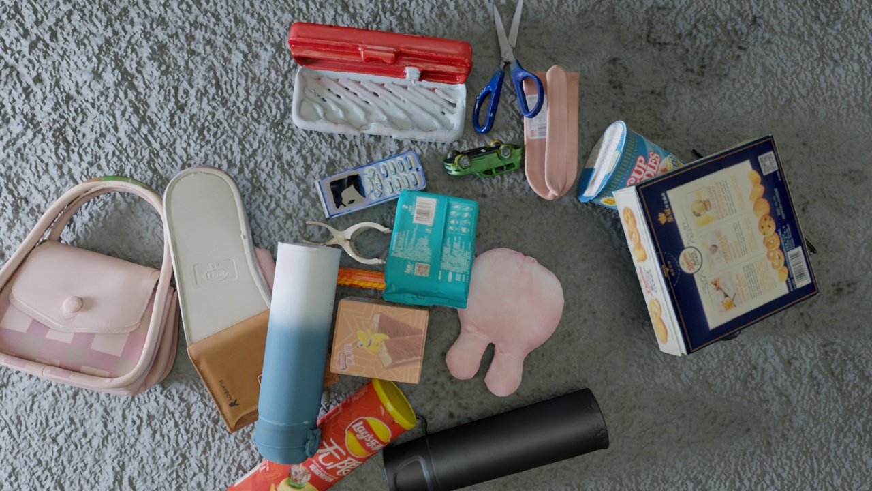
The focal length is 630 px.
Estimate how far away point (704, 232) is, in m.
0.629
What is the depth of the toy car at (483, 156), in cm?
71.9
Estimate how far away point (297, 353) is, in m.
0.599
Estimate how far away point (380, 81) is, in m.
0.647
